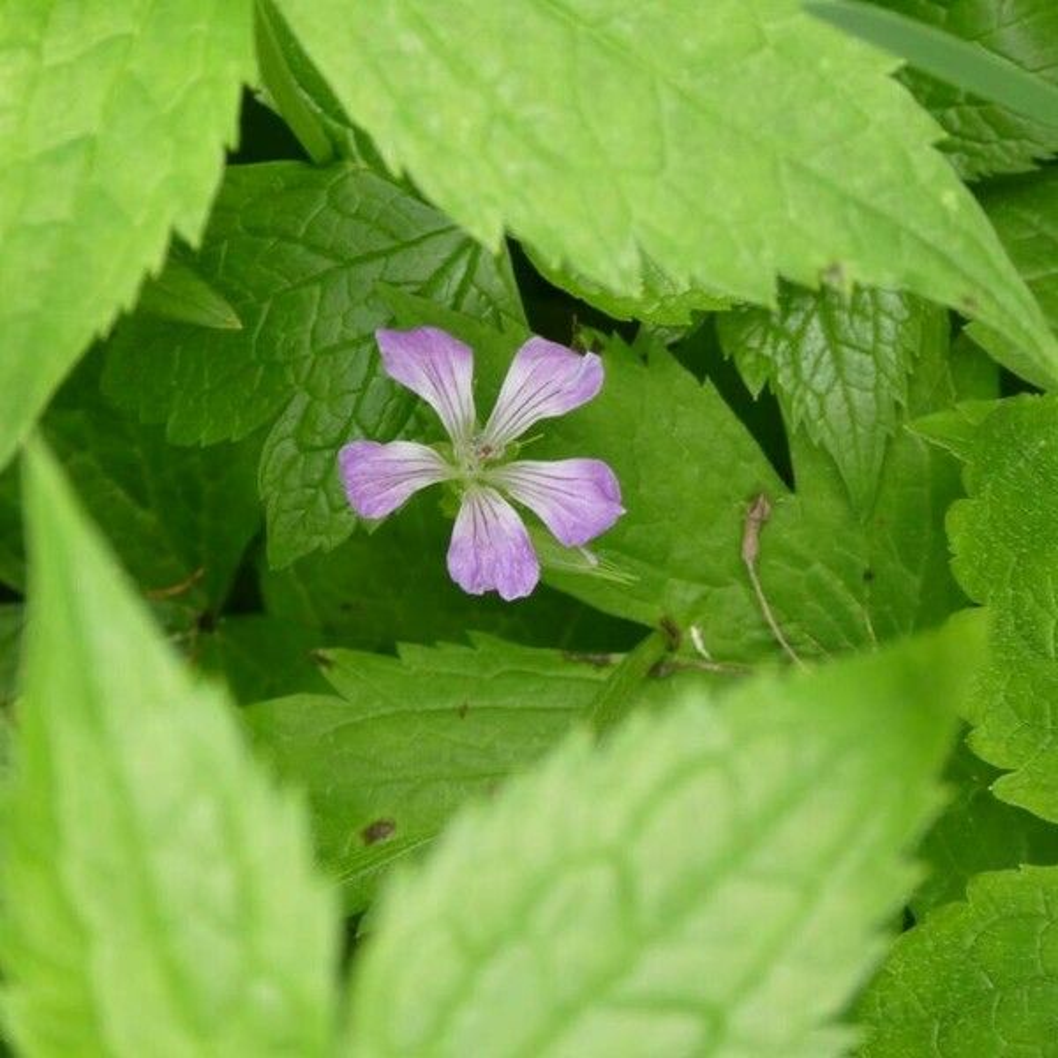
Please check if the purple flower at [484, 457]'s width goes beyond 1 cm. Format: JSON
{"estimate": true}
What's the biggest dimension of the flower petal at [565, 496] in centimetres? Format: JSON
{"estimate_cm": 1.4}
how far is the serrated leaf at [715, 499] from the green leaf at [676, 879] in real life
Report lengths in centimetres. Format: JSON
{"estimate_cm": 9.6}
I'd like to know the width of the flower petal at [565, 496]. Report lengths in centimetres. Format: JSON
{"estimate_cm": 0.8}
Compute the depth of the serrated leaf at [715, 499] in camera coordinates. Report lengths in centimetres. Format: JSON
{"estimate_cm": 25.4}
